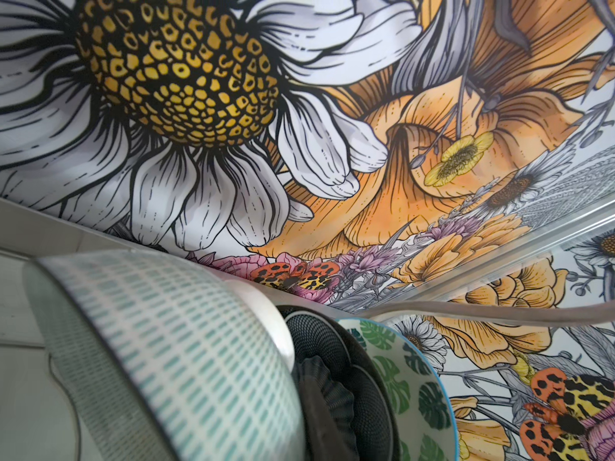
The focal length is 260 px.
**Question:** Of the surface at (158, 191) and the surface at (191, 93), which is a longer way from the camera?
**Answer:** The surface at (158, 191).

**Question:** Is it more than 11 centimetres from the camera to the surface at (328, 384)? (yes/no)
**Answer:** Yes.

**Question:** Tell me the distance from the viewpoint to the surface at (34, 179). Roughly is fine.
**Answer:** 15 centimetres.

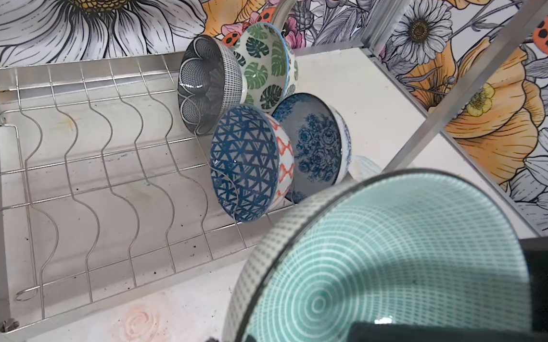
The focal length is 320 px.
**Question:** Of the surface at (4, 327) and the surface at (149, 33), which is a longer way from the camera?
**Answer:** The surface at (149, 33).

**Question:** Is it more than 20 centimetres from the camera to the surface at (70, 215)? (yes/no)
**Answer:** Yes.

**Question:** Tell me the distance from the viewpoint to the surface at (523, 111). Roughly is fine.
**Answer:** 61 centimetres.

